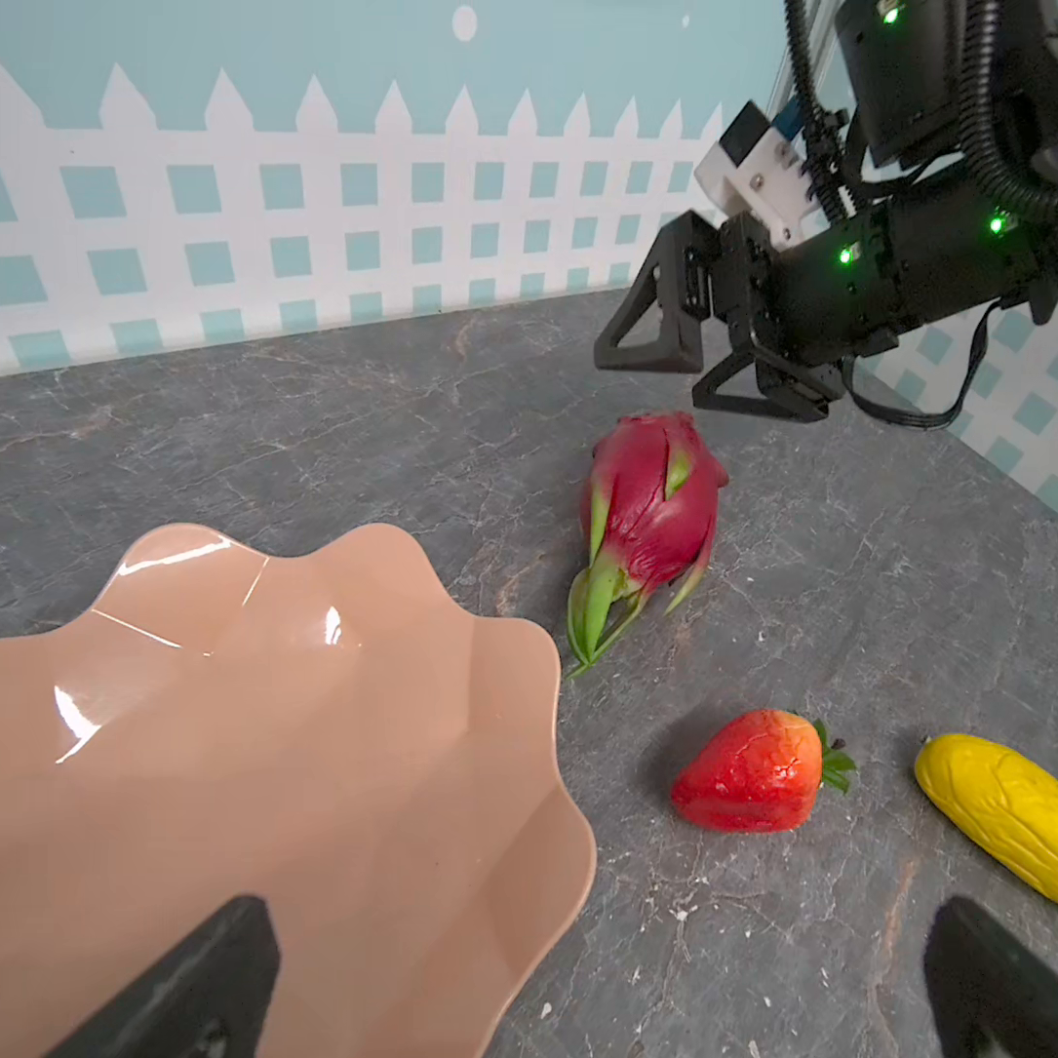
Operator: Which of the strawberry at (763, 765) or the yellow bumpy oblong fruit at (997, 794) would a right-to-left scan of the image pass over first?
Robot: the yellow bumpy oblong fruit
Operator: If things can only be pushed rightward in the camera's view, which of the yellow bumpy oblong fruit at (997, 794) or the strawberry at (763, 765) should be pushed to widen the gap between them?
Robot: the yellow bumpy oblong fruit
